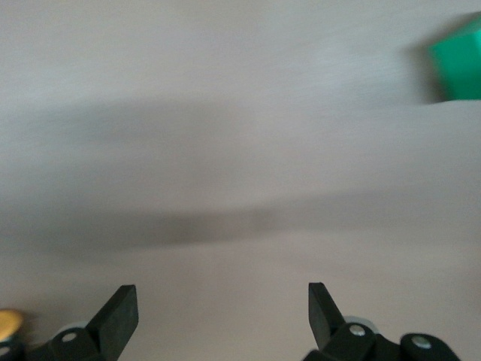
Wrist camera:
If I'm the end effector, what's the offset to the green foam cube at (456, 54) from my fingertips, in m? -> right 0.159m, up 0.143m, forward 0.050m
